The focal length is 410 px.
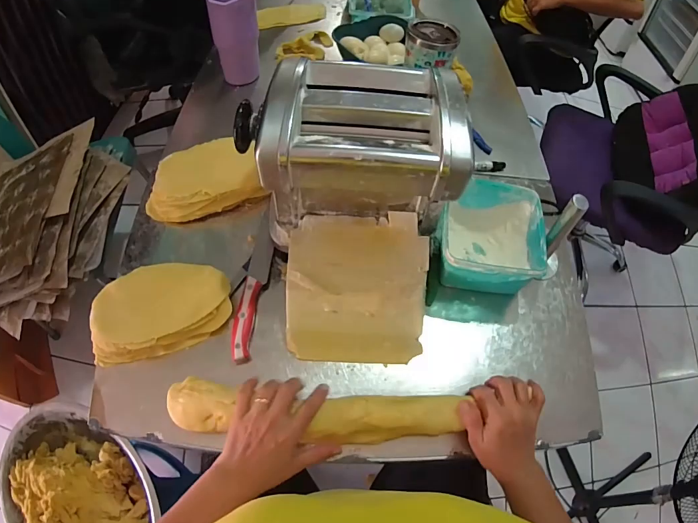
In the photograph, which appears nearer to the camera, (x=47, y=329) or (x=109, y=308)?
(x=109, y=308)

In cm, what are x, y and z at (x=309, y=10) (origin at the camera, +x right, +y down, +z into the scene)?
(-10.8, -63.1, 88.9)

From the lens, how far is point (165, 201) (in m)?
0.561

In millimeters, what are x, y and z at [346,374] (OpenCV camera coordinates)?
(-4, 140, 495)

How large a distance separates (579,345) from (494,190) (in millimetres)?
259

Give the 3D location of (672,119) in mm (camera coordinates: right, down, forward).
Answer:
(922, -408, 847)

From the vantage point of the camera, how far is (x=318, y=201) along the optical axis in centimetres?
51.5

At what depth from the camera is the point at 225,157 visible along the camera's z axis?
583 millimetres

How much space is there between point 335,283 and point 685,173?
2.942ft

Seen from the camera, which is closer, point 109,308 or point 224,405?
point 224,405

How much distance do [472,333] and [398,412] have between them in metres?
0.170

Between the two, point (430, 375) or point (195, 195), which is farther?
point (195, 195)

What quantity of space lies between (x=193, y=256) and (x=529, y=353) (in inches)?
19.09

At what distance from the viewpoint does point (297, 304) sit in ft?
1.640

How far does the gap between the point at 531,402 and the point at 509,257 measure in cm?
21.3

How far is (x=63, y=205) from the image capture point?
0.671 m

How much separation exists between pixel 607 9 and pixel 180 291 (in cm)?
128.5

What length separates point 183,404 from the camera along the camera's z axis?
426 mm

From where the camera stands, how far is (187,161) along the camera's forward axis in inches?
22.59

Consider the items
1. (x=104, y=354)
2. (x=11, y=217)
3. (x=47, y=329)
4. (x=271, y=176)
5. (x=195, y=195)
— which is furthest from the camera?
(x=47, y=329)

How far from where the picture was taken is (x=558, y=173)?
95.2 centimetres

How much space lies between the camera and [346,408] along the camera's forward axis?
0.417 meters

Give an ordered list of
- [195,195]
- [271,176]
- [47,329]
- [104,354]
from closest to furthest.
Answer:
[271,176]
[104,354]
[195,195]
[47,329]
